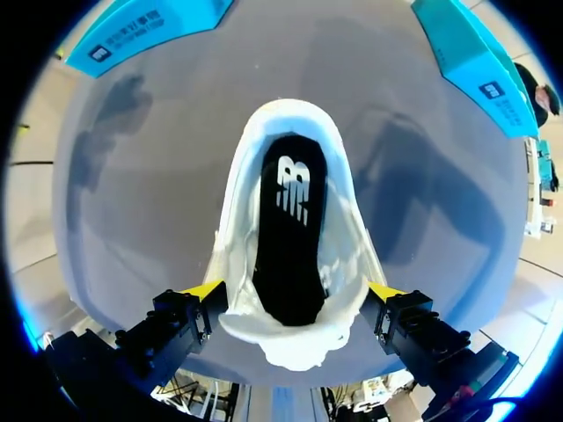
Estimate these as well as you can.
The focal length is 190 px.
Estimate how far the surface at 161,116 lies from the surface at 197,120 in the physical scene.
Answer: 65 mm
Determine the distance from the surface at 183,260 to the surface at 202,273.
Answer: 32 mm
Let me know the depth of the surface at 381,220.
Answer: 214 mm
